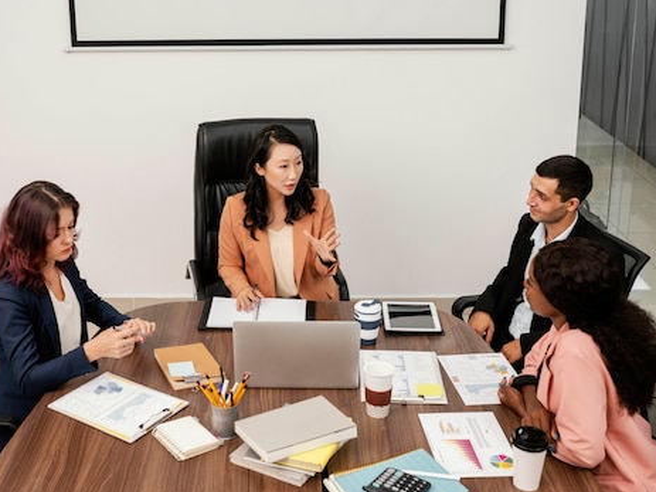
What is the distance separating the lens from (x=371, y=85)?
466 centimetres

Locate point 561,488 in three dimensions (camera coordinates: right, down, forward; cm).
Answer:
(54, 56, 225)

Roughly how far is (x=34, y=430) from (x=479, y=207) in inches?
114

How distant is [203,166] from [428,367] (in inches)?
54.0

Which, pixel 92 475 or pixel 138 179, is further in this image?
pixel 138 179

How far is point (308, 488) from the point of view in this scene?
7.37ft

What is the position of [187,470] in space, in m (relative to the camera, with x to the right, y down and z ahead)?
(-0.34, 0.53, 2.33)

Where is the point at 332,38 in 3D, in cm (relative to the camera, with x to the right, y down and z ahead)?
(2, -99, 461)

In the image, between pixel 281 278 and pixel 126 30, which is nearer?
pixel 281 278

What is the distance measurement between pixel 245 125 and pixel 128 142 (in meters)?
1.18

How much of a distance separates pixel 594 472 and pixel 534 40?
8.82 ft

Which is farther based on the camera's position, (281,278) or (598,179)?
(598,179)

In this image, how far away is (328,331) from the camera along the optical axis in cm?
263

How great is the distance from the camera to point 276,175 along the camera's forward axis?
349 centimetres

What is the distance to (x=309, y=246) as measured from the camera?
3.59 m

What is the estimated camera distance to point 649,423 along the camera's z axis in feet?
9.15

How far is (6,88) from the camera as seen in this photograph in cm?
464

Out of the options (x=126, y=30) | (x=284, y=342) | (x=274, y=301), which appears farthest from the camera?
(x=126, y=30)

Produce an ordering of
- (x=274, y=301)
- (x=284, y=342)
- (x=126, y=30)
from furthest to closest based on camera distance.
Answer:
(x=126, y=30) > (x=274, y=301) > (x=284, y=342)

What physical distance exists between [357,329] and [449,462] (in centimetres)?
46

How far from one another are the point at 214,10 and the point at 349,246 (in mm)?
1336

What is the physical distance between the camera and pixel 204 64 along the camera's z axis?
15.1ft

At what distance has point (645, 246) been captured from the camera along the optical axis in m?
4.34
